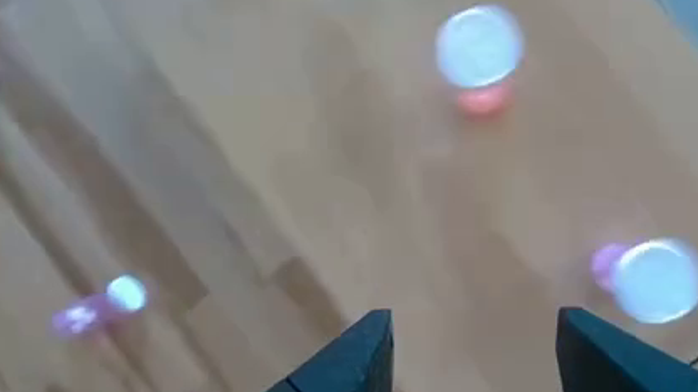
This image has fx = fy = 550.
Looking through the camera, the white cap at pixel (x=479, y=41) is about 18.1cm away.
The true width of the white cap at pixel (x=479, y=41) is 2.8cm.
